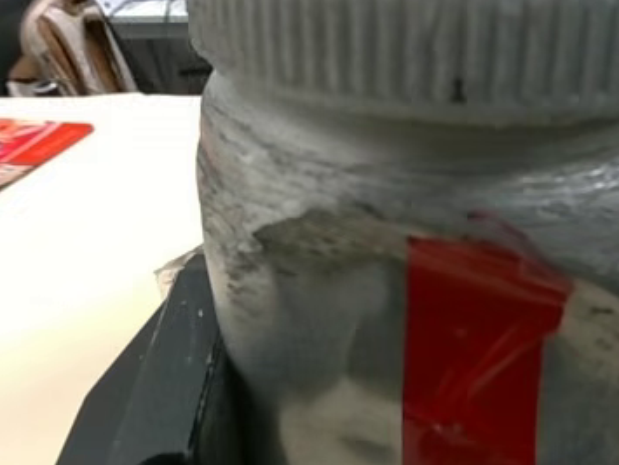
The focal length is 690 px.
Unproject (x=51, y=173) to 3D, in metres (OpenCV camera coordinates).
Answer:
(-0.216, -0.051, 0.590)

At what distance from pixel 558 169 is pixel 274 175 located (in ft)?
0.073

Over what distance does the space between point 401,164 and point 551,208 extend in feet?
0.039

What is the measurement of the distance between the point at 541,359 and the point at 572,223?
11 mm

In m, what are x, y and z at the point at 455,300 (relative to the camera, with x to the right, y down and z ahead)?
(0.012, 0.005, 0.054)

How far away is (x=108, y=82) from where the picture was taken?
3.731ft

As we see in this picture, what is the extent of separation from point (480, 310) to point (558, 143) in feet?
0.047

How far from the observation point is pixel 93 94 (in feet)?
3.495

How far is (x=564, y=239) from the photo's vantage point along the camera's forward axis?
52mm

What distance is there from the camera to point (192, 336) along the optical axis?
0.071 metres

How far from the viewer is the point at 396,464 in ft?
0.203

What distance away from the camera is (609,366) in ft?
0.179

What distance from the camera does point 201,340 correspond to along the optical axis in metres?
0.070

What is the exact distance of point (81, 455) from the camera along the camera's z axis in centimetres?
6.3

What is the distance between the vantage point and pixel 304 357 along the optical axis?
0.199 feet

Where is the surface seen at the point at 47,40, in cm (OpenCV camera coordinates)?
(-37.9, -28.0, 100.4)

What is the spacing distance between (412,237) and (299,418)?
0.022 m
